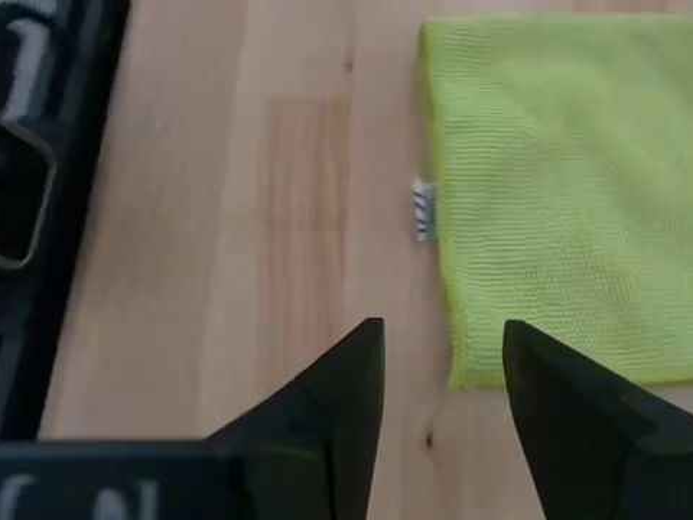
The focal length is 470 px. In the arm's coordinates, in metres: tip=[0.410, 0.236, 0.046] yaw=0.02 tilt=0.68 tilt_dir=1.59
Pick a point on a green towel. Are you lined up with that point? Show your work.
Green towel: pixel (651, 139)
Going straight down, the gripper lands at: (440, 366)
Gap right in the picture ≈ 0.089 m
Gap up in the picture ≈ 0.091 m
Picture right, in the arm's axes = (cos(yaw), sin(yaw)) = (cos(0.02), sin(0.02)) = (1.000, 0.020)
Picture up, in the arm's axes = (-sin(yaw), cos(yaw)) = (-0.020, 1.000)
Move = gap right · picture right + gap up · picture up = 0.089 · (1.000, 0.020) + 0.091 · (-0.020, 1.000) = (0.087, 0.093) m
Goal = tip + move = (0.410, 0.236) + (0.087, 0.093) = (0.497, 0.329) m
Length of the move = √(0.087² + 0.093²) = 0.127 m
Lined up (within 0.02 m)? 0.127 ≥ 0.02, so no
